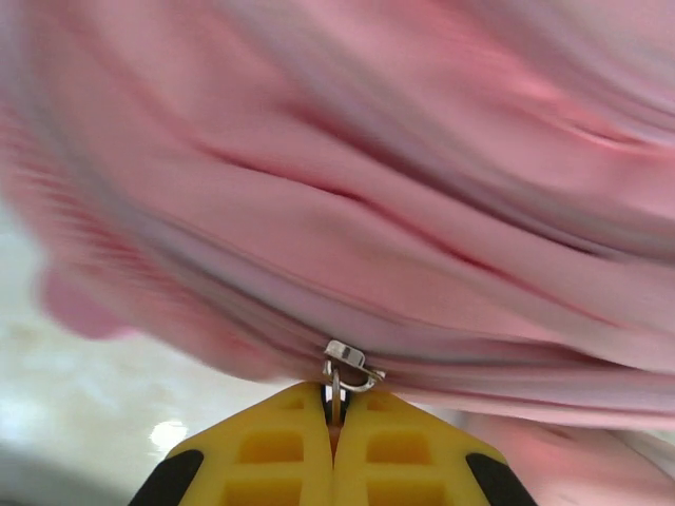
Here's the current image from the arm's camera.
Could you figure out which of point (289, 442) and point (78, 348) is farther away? point (78, 348)
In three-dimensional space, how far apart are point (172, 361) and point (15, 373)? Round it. roughly 6 cm
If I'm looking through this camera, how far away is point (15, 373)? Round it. roughly 15 cm
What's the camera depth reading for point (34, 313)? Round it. roughly 15 cm
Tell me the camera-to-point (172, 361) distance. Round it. roughly 16 cm
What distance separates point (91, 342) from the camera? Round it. roughly 15 cm
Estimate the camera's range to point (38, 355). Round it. roughly 15 cm
